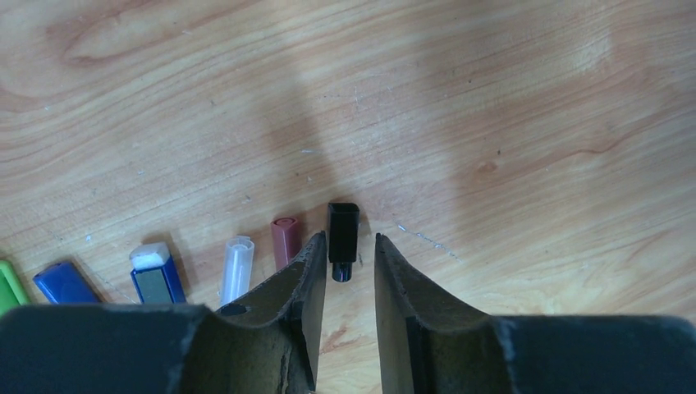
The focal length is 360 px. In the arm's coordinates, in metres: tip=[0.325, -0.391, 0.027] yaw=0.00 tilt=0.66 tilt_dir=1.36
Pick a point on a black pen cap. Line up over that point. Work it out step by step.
Black pen cap: pixel (343, 230)
Spot straight below the gripper: (351, 241)
Offset right in the image ≈ -0.004 m
Offset up in the image ≈ 0.006 m
Image right, in the arm's axes = (cos(yaw), sin(yaw)) = (cos(0.00), sin(0.00)) = (1.000, 0.000)
Image up, in the arm's axes = (-sin(yaw), cos(yaw)) = (0.000, 1.000)
Move = offset right × image right + offset up × image up = -0.004 × (1.000, 0.000) + 0.006 × (0.000, 1.000) = (-0.004, 0.006) m
Goal = tip + move = (0.325, -0.391) + (-0.004, 0.006) = (0.321, -0.385) m
Distance to move = √((-0.004)² + 0.006²) = 0.007 m
Lined up before the move (within 0.02 m)? 0.007 < 0.02, so yes
